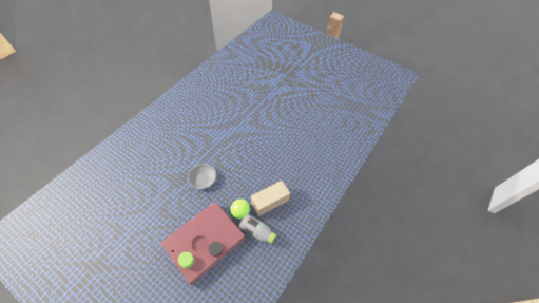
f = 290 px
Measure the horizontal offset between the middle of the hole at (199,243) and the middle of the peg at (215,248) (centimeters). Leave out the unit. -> 5.1
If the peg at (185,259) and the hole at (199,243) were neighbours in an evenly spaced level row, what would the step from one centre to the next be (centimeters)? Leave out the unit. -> 5.6
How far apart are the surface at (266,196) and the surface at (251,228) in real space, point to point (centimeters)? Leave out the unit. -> 10.5
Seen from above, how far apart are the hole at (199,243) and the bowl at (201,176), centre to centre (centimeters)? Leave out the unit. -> 22.6
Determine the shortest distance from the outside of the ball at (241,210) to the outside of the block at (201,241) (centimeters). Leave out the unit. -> 1.6
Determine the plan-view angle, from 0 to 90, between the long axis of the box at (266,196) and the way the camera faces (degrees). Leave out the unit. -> 58
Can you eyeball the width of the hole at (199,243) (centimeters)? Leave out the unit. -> 4.5
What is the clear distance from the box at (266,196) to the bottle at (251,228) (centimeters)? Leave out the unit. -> 2.0
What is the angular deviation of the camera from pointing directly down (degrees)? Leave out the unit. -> 33
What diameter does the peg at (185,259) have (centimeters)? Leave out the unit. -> 3.8
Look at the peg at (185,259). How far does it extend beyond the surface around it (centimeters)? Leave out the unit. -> 2.5
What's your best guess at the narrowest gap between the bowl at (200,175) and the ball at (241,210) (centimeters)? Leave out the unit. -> 10.2
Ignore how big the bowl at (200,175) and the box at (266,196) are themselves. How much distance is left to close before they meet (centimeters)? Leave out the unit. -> 14.0
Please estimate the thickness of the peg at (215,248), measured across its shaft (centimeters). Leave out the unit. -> 3.9
